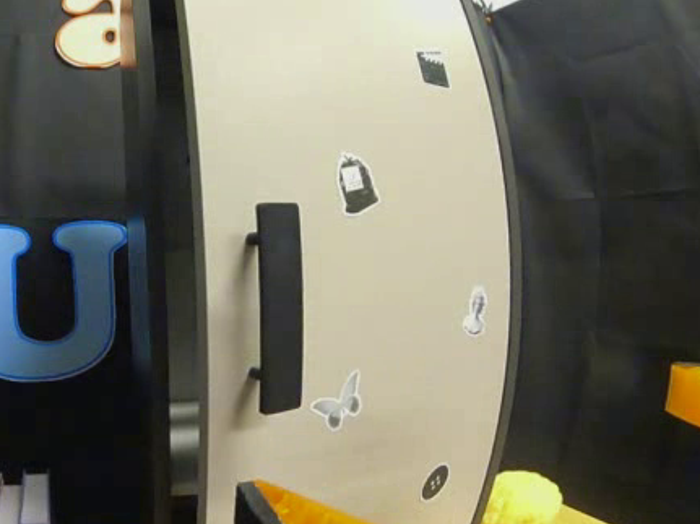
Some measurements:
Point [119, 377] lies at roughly 76 centimetres from the camera.
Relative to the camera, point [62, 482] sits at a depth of 71 centimetres.
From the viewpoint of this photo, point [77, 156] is 75 centimetres away.
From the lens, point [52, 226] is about 72 centimetres away.
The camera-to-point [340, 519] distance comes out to 12 centimetres.
